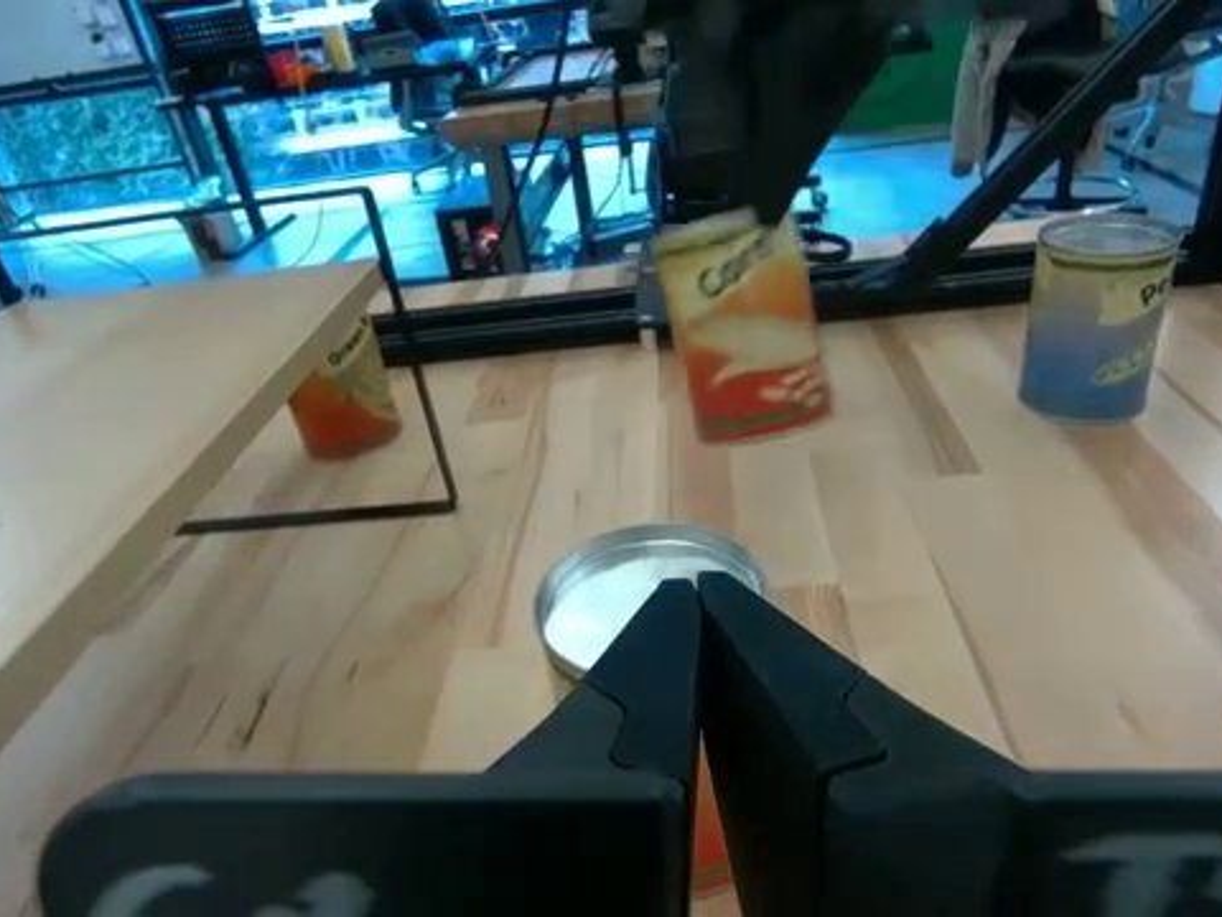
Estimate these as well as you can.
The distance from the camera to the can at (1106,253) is 41.5 cm.
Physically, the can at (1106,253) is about 11.1 cm in length.
